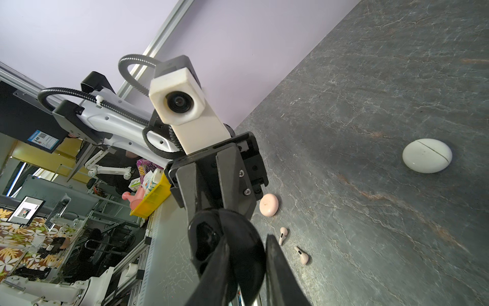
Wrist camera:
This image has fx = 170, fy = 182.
Operator: After a 10 inches push forward along its pointing axis, is the end effector still shy of the white earbud at x=284, y=232?
[a] Yes
[b] No
Robot: b
